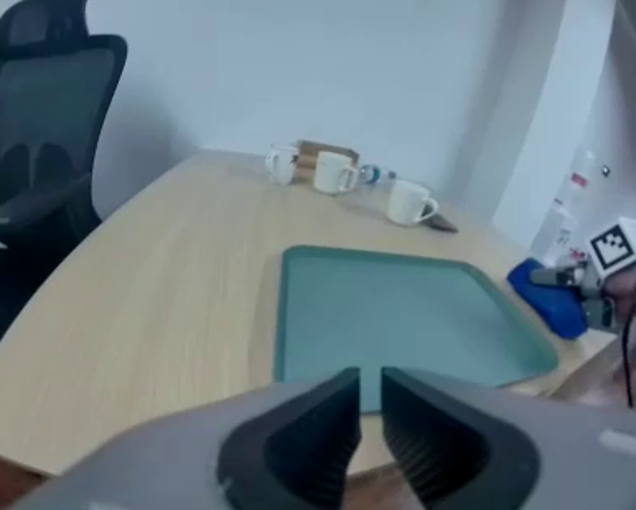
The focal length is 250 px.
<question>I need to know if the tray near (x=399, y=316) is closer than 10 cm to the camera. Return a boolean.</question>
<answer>false</answer>
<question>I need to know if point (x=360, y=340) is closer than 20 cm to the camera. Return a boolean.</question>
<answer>false</answer>
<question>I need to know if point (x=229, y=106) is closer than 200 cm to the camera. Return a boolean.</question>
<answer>true</answer>
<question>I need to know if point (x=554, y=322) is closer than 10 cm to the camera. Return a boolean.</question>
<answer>false</answer>
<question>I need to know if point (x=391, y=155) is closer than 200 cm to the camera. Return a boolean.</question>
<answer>true</answer>
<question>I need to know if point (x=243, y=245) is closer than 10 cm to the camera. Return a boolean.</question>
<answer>false</answer>
